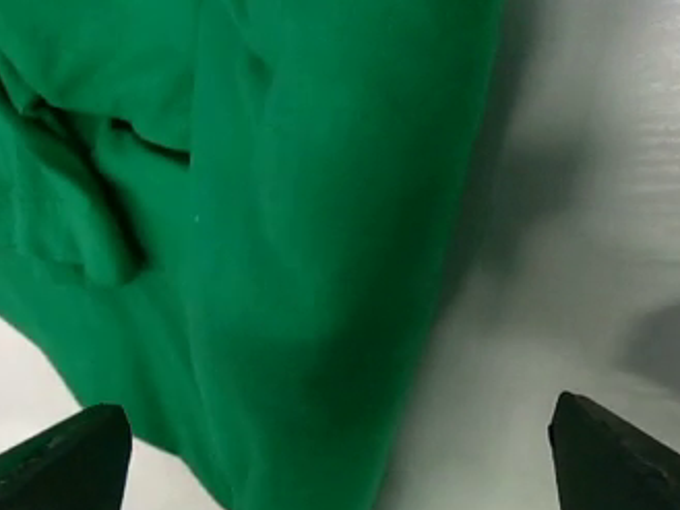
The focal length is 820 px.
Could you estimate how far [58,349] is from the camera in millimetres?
336

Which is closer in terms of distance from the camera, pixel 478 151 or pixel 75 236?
pixel 478 151

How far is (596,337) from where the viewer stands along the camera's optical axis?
158 mm

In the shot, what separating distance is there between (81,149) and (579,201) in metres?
0.149

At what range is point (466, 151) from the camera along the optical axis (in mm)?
137

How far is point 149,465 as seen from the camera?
1.207ft

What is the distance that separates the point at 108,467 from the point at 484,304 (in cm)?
8.5

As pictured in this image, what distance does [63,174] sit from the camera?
23.3cm

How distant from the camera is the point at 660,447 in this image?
0.368 feet

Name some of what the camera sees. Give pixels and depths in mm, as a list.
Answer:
- green t-shirt (222,120): 165 mm

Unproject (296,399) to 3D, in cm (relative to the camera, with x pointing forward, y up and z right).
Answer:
(16.2, -2.9, -0.9)

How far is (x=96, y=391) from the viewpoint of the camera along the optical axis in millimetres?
328

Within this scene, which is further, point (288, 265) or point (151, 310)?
point (151, 310)

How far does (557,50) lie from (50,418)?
0.386 meters

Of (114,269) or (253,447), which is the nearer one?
(253,447)

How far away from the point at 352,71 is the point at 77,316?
0.704 feet

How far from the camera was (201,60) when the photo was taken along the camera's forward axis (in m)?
0.168

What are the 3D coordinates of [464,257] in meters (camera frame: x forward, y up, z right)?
(0.176, -0.001, 0.027)
